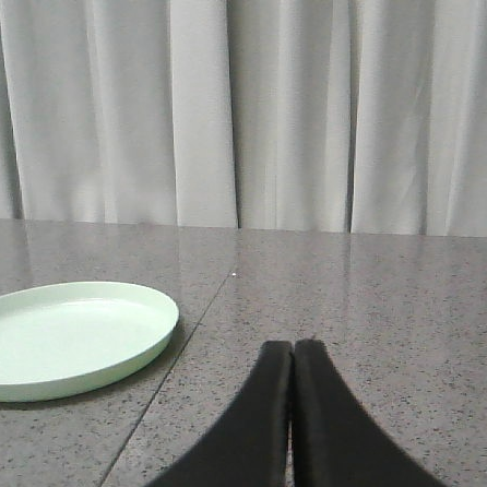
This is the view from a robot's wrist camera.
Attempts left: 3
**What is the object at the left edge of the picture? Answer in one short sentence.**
It is a pale green, round plate or shallow dish.

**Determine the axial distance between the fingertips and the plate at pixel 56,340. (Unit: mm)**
287 mm

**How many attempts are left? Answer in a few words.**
3 attempts

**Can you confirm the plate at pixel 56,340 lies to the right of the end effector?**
no

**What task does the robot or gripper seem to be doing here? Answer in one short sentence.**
The gripper seems to be working at a speckled surface, but the exact task isn't clear.

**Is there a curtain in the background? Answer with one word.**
Yes

